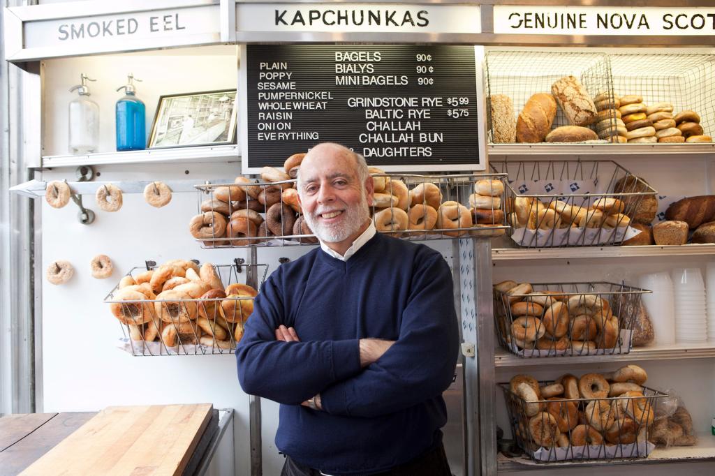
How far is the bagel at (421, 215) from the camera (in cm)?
190.0
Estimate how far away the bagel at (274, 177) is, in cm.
193.8
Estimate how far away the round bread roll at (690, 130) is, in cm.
251.8
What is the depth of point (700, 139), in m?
2.477
